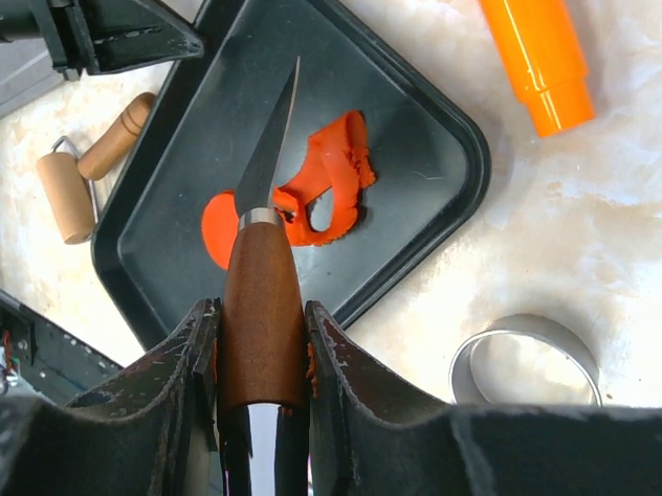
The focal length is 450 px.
Is the wooden rolling pin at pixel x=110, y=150 lost if only the left half of the frame is kept?
[a] yes
[b] no
[b] no
Which half of the photo should I crop off to remove the wooden roller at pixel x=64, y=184, right or left?
[a] left
[b] right
[a] left
Which half of the photo, right or left, would you crop off to get rid of the wooden rolling pin?
[a] right
[b] left
[b] left
